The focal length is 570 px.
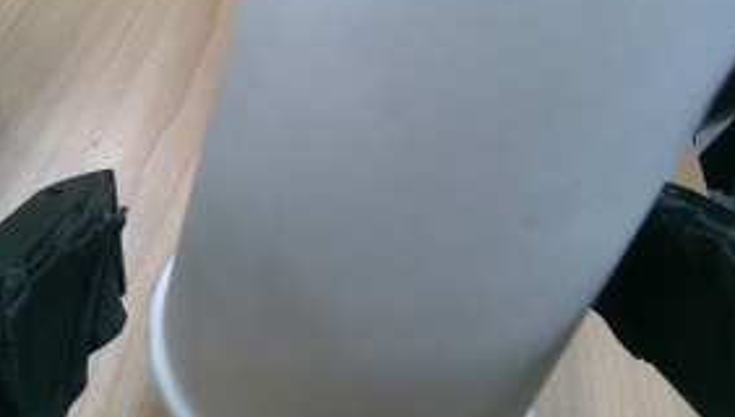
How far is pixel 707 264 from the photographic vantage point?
8.0 centimetres

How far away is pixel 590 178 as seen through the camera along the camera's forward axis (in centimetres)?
6.1

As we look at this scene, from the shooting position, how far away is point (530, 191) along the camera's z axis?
6.0cm

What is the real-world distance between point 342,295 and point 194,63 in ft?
0.56

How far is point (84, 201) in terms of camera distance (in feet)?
0.26

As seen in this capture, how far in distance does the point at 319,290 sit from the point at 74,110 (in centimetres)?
15.2

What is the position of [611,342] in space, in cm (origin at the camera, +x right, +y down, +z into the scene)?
(8.5, 4.7, 21.3)

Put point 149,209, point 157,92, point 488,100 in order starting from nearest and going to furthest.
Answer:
point 488,100 < point 149,209 < point 157,92

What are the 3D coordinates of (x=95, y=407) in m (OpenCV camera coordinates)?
(-0.069, 0.051, 0.137)

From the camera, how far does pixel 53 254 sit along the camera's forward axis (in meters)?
0.07

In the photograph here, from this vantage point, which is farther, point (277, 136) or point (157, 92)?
point (157, 92)

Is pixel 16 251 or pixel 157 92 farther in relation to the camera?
pixel 157 92

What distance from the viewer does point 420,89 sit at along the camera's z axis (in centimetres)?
5.5

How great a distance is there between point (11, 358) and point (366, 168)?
0.148 feet

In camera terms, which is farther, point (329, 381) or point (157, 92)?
point (157, 92)

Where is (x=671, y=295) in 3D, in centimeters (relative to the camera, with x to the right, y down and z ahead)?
(4.1, 1.2, 8.3)

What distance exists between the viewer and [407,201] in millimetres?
59

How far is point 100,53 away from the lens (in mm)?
193

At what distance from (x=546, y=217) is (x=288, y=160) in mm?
28

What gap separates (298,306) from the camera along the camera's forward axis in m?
0.07

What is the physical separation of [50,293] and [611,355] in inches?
7.60

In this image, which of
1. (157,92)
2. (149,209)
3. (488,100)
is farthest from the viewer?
(157,92)
